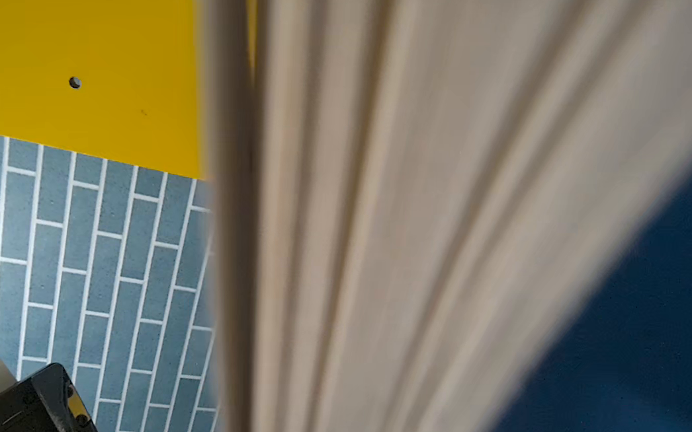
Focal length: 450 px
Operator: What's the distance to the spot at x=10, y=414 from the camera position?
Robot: about 25.0 cm
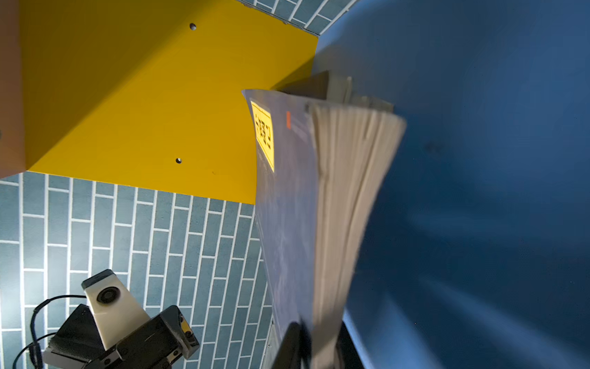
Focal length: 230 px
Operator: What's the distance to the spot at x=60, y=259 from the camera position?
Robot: about 58.9 cm
